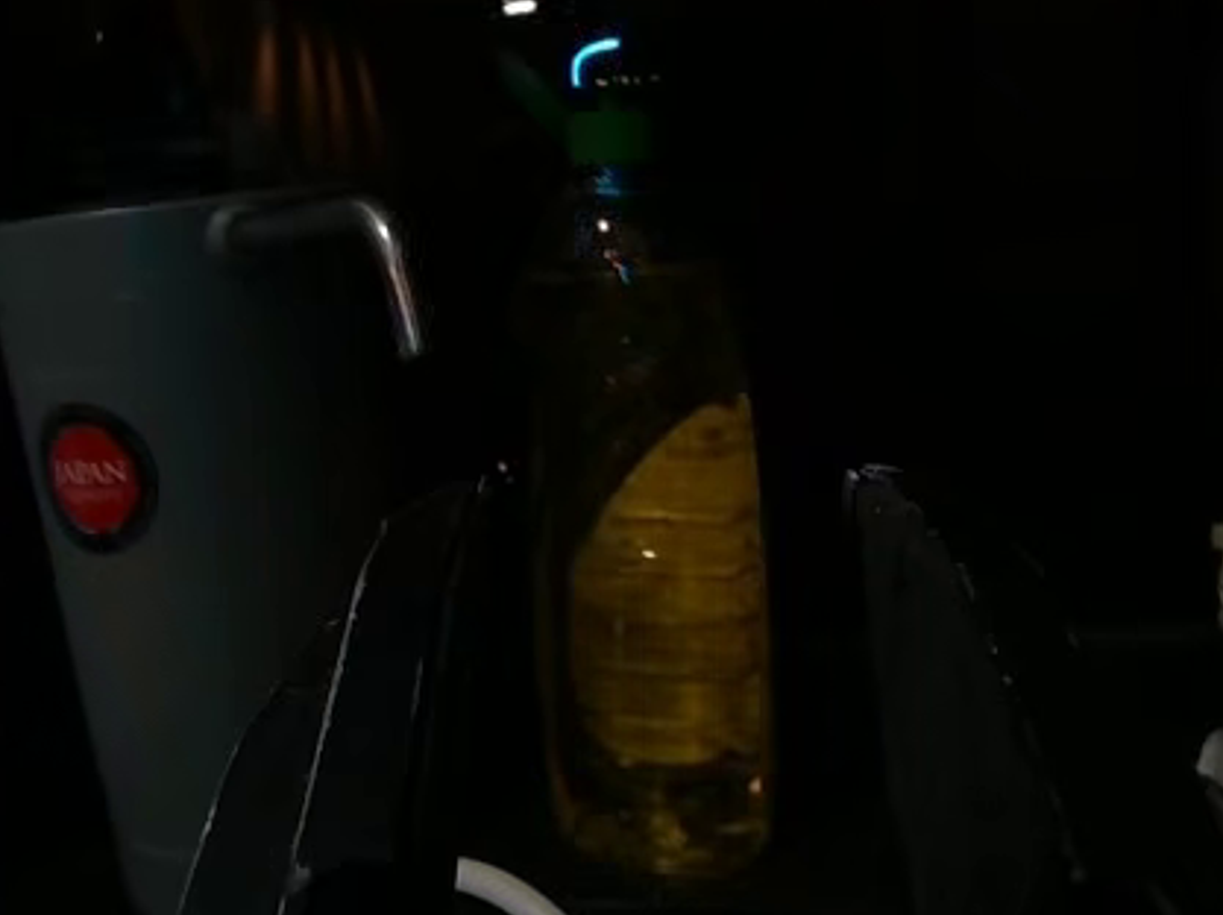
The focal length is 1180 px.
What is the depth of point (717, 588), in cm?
40.0
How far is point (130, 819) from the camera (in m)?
0.388
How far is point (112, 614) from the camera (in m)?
0.369
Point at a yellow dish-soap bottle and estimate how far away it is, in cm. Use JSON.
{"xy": [643, 461], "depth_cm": 40.2}
